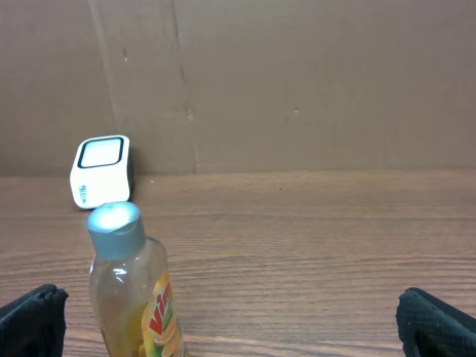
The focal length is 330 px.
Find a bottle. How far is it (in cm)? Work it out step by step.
Location: (131, 294)
Edges: (90, 298), (169, 280)
Span in pixels = √((169 − 90)² + (298 − 280)²) = 81 px
True span ≈ 4.9 cm
Distance = focal length × true span / span in pixels = 330 × 4.9 / 81 = 20.0 cm
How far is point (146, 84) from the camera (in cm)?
59.9
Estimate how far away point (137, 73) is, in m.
0.592
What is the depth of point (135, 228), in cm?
19.9
